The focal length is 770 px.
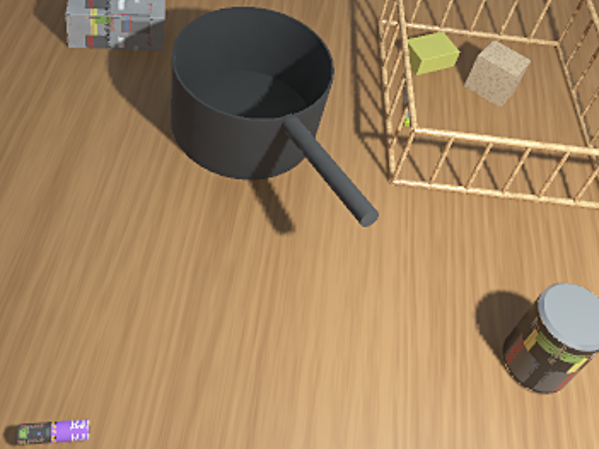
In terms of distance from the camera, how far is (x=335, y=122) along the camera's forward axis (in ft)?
3.417

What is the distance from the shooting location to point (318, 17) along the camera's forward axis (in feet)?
3.803

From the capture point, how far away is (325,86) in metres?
0.968

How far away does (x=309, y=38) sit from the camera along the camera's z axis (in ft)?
3.204

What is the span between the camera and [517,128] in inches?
42.88

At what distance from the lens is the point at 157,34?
1039mm

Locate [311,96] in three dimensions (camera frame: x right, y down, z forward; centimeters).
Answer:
(1.7, -17.3, 102.6)

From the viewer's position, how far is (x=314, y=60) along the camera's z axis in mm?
988

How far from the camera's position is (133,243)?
88.5cm

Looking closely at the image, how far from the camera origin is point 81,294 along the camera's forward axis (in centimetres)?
83.9

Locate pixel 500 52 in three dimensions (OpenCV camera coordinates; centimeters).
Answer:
(28.4, -24.3, 107.9)
